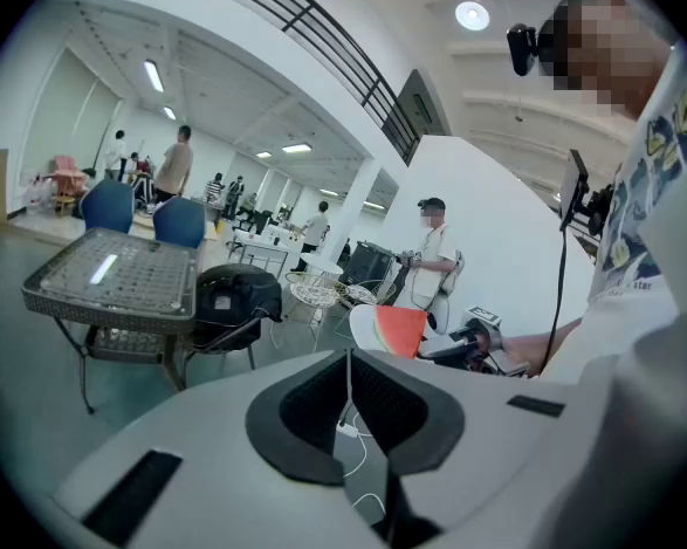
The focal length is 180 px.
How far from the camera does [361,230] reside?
5351 millimetres

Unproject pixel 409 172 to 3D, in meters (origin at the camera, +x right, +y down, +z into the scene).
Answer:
(1.276, -1.966, 3.000)

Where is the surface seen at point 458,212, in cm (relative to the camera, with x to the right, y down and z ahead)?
(186.4, -98.9, 247.1)

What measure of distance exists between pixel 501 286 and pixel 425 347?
2.856 m

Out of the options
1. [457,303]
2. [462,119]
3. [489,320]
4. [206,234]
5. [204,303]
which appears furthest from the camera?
[462,119]

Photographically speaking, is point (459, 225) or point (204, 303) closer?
point (204, 303)

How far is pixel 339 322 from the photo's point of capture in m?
2.095

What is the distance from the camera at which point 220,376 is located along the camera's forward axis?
2.723 feet

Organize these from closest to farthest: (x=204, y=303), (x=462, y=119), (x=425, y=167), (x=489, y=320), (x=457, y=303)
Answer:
(x=489, y=320), (x=204, y=303), (x=457, y=303), (x=425, y=167), (x=462, y=119)

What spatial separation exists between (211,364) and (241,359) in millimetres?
204

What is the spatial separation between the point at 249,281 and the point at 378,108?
320.8 cm

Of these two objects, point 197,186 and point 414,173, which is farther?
point 197,186

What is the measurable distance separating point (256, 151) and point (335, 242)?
16.520 ft

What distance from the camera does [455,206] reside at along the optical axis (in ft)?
8.190

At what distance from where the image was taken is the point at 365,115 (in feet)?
6.323

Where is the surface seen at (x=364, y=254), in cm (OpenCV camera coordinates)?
(31.4, -29.6, 260.6)

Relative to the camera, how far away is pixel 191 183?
4456 mm

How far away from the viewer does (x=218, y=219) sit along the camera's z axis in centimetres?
349.5

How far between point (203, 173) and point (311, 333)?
671.2cm

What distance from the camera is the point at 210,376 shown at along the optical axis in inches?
31.07

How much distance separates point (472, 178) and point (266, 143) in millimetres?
5208

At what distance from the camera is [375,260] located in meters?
2.482

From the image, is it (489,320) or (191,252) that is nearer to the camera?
(489,320)
